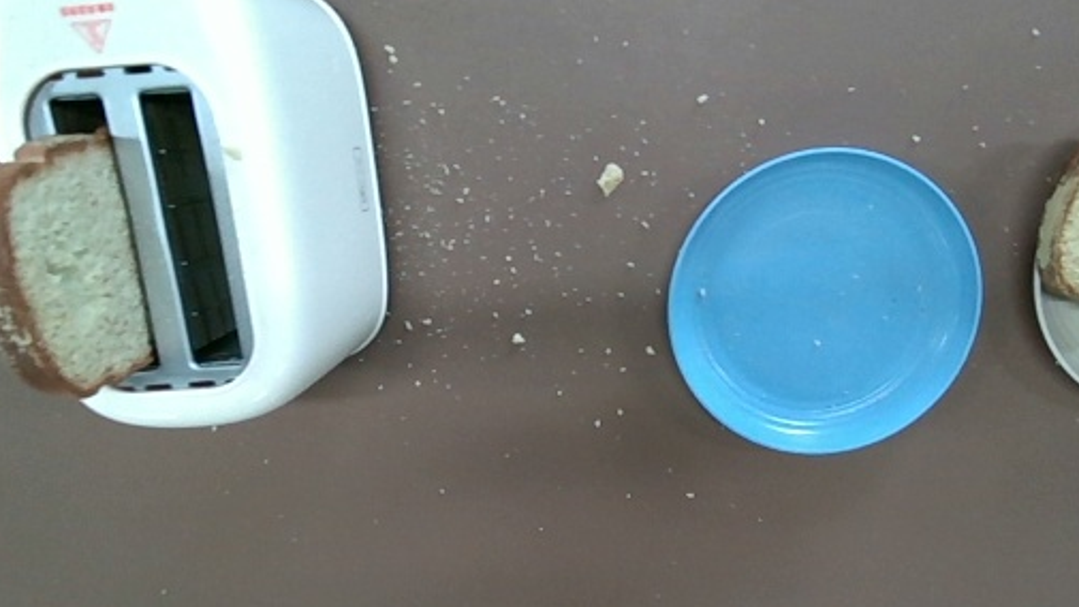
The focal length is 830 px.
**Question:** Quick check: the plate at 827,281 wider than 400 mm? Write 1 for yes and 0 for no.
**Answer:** 0

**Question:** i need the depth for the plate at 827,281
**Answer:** 536 mm

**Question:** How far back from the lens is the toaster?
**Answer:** 361 mm

